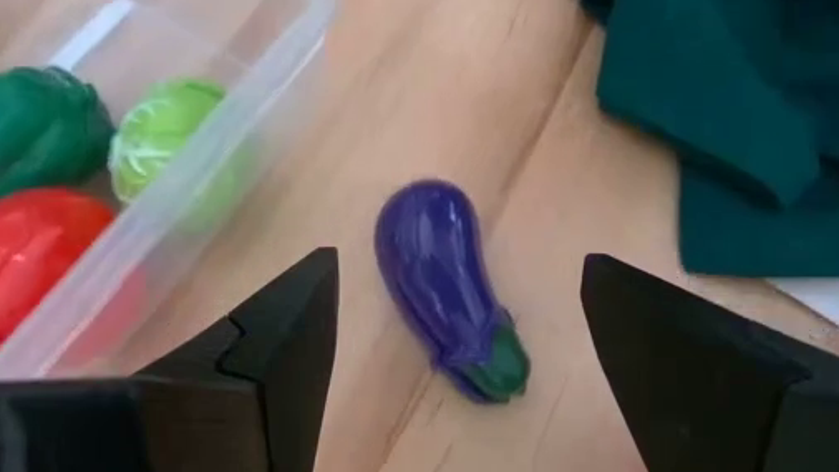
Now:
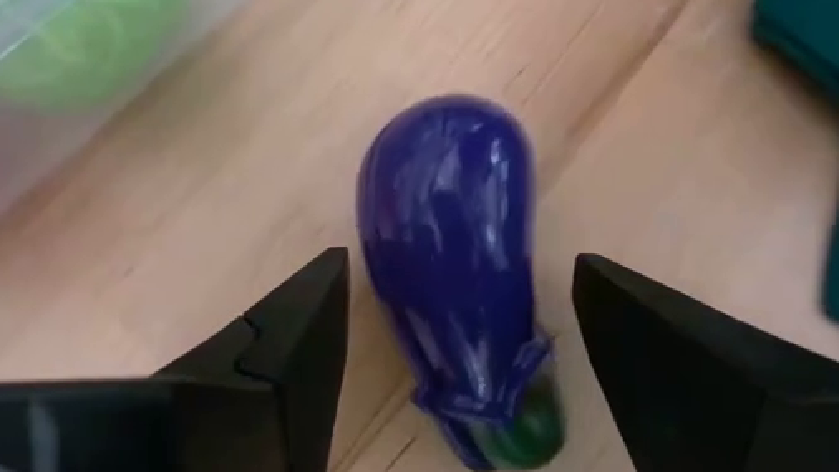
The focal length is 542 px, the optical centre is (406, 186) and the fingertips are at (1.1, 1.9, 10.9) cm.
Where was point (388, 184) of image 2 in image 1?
[392, 242]
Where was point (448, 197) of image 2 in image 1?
[428, 241]
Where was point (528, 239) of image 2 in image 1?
[481, 261]
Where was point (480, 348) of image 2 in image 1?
[465, 324]
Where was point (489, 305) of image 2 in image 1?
[468, 303]
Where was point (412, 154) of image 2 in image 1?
[400, 220]
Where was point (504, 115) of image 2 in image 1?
[453, 186]
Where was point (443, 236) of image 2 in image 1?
[431, 265]
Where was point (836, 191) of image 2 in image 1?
[675, 194]
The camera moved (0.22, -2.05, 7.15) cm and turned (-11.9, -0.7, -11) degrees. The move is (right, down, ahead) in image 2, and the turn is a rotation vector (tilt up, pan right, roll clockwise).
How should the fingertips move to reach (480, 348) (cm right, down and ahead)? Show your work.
In image 1: (465, 324)
Lens distortion: small
Corrected for the turn = (465, 324) rotated by (11.9, 0.7, 11) degrees = (454, 218)
Parallax in y = 218 - 348 = -130 px
Pixels from centre = 218 - 186 = 32 px
Depth = (focal length × move down - pixels from centre × move ahead) / parallax = (542 × (-2.05) - 32 × 7.15) / (-130) = (-1111.1 - 228.8) / (-130) = -1339.9 / (-130) = 10.3 cm
Right of the camera = (x - centre x) × depth / focal length = (480 - 406) × 10.3 / 542 = 1.4 cm
Down from the camera = (y - centre y) × depth / focal length = (348 - 186) × 10.3 / 542 = 3.1 cm
From the fingertips = (right, down, depth) - fingertips = (1.4, 3.1, 10.3) - (1.1, 1.9, 10.9) = (0.3, 1.2, -0.6) cm
Is that point where the fingertips would close? yes
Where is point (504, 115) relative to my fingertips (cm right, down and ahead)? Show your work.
In image 1: (453, 186)
Lens distortion: small
Corrected for the turn = (453, 186) rotated by (11.9, 0.7, 11) degrees = (471, 82)
Parallax in x = 471 - 504 = -33 px
Pixels from centre = 471 - 406 = 65 px
Depth = (focal length × move right - pixels from centre × move ahead) / parallax = (542 × 0.22 - 65 × 7.15) / (-33) = (119.24 - 464.75) / (-33) = -345.51 / (-33) = 10.5 cm
Right of the camera = (x - centre x) × depth / focal length = (504 - 406) × 10.5 / 542 = 1.9 cm
Down from the camera = (y - centre y) × depth / focal length = (115 - 186) × 10.5 / 542 = -1.4 cm
From the fingertips = (right, down, depth) - fingertips = (1.9, -1.4, 10.5) - (1.1, 1.9, 10.9) = (0.8, -3.3, -0.4) cm
Is that point where the fingertips would close? no
